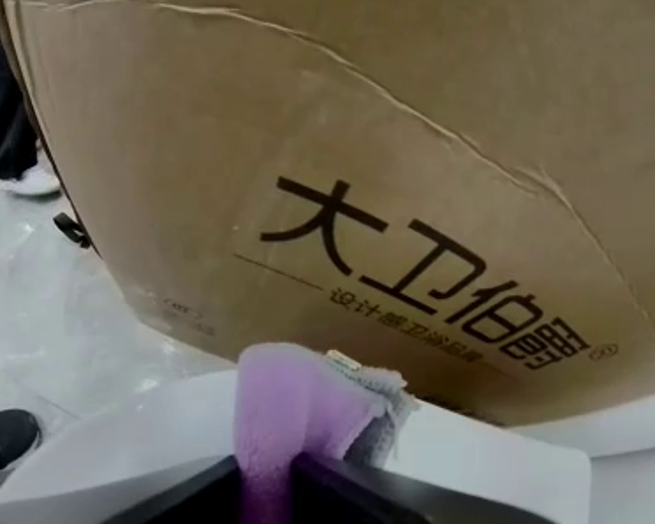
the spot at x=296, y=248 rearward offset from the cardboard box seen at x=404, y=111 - 0.082 metres.
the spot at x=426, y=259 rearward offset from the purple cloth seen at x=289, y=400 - 0.108 metres.
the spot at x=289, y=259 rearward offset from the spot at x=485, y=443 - 0.080 metres.
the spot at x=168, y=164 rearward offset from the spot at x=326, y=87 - 0.041 metres.
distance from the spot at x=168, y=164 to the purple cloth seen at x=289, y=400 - 0.179 metres.
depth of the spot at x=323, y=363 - 0.112 metres.
